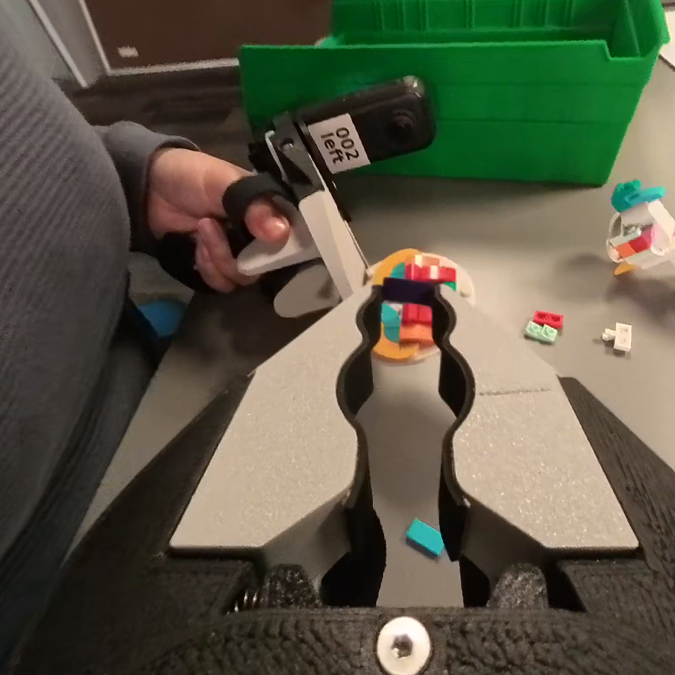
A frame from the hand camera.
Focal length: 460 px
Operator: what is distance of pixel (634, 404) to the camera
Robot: 20.6 cm
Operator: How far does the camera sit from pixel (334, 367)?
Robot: 10.0 cm
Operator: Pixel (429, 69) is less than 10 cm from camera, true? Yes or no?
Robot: no
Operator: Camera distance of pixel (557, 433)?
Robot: 7.7 cm
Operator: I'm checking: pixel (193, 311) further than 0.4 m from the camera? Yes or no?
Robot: no
